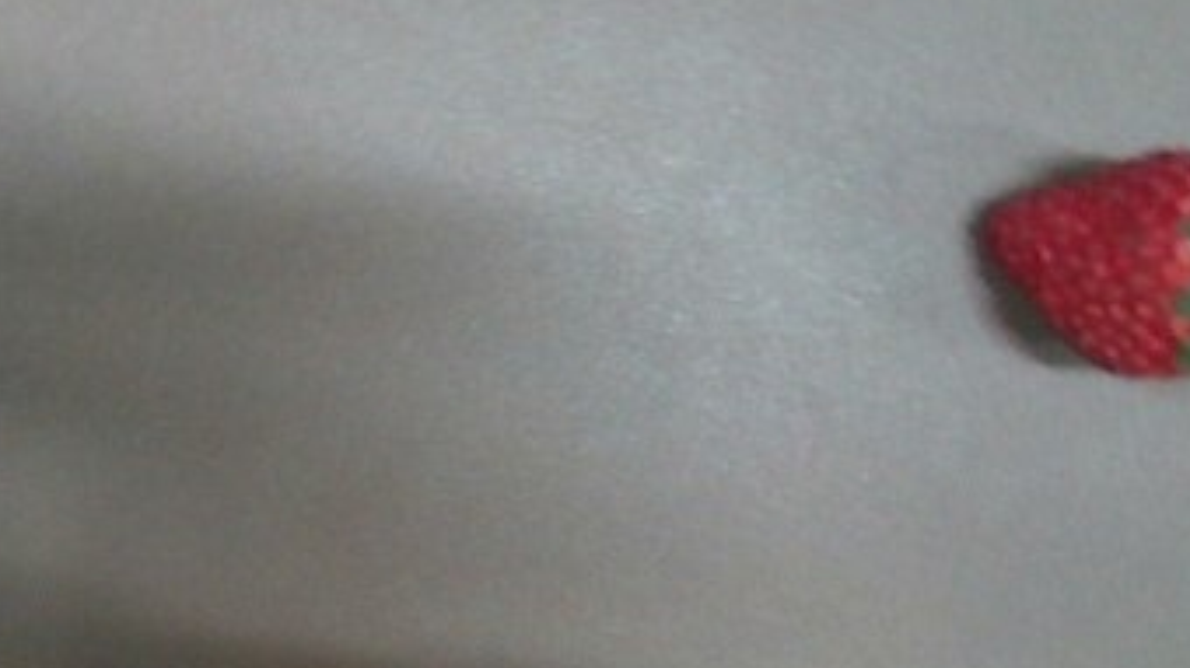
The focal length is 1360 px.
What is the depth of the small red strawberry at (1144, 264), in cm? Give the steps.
True size ≈ 2.9 cm
Opposite edges: (1139, 160), (1151, 376)
Size in pixels = √((1151 − 1139)² + (376 − 160)²) = 216 px
Distance from the camera = focal length × true size / size in pixels = 1360 × 2.9 / 216 = 18.3 cm
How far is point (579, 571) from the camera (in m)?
0.200
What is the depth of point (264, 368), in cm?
19.4
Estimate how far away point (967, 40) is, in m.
0.192
